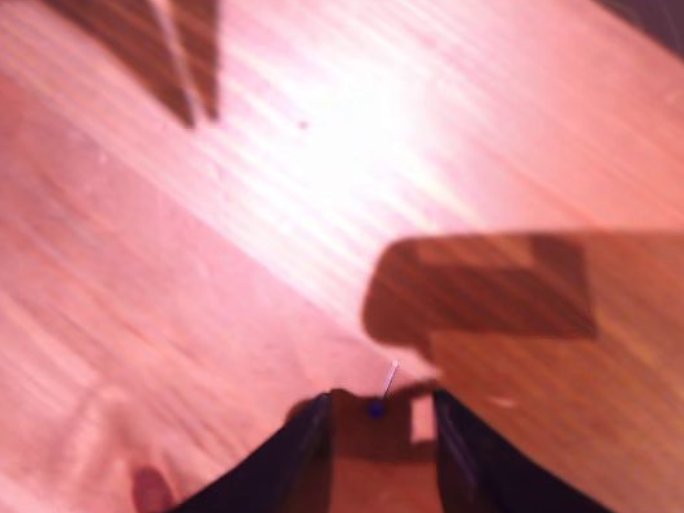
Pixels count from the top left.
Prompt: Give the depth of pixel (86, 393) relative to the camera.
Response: 144 millimeters.

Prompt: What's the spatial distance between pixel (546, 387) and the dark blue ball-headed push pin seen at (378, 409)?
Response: 37 millimeters.

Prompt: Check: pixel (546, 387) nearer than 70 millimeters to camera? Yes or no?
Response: No.

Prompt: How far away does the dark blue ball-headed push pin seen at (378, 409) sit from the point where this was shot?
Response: 130 millimeters.

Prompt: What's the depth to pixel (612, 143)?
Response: 120 millimeters.

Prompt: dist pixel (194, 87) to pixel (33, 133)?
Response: 41 millimeters.

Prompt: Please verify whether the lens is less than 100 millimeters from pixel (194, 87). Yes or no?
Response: No.

